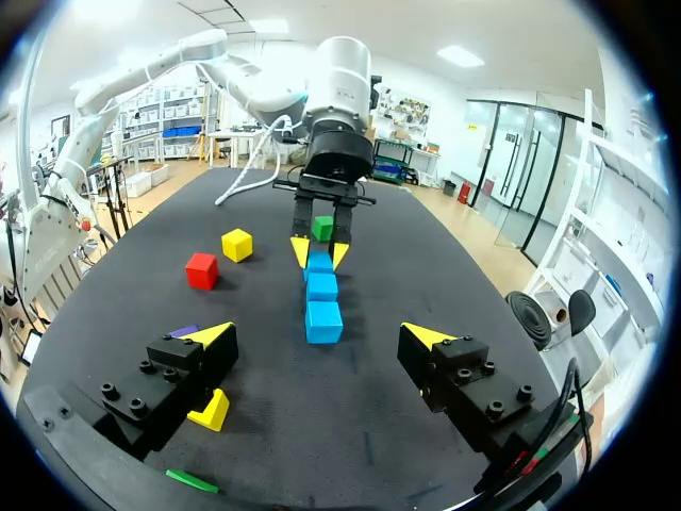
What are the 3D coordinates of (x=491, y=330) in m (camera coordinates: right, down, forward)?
(0.229, 0.115, 0.235)

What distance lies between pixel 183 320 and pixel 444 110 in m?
5.232

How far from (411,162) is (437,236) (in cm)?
447.0

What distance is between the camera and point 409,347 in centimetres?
9.0

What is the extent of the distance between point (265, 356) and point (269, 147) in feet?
13.334

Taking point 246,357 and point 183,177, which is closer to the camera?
point 246,357

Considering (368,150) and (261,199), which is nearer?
(368,150)

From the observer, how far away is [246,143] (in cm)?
330.4

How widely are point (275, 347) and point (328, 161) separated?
192 millimetres

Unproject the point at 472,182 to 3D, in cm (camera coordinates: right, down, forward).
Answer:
(302.7, -134.2, 378.7)

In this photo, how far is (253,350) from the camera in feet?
0.603

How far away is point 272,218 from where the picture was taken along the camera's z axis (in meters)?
0.403

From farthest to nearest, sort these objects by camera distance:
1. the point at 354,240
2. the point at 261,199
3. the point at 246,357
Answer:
the point at 261,199 → the point at 354,240 → the point at 246,357

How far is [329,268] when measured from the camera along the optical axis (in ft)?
0.853

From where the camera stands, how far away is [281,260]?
1.004 ft

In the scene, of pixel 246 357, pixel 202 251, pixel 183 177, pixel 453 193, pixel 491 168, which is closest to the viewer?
pixel 246 357

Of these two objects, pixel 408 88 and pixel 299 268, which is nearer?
pixel 299 268

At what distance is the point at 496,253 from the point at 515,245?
35.43 inches

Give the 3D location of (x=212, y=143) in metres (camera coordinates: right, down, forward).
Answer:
(-1.223, -1.124, 2.013)

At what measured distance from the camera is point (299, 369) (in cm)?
17.6

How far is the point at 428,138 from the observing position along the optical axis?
13.123ft

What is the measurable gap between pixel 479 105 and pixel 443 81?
2.972 feet

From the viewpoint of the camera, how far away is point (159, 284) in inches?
8.64
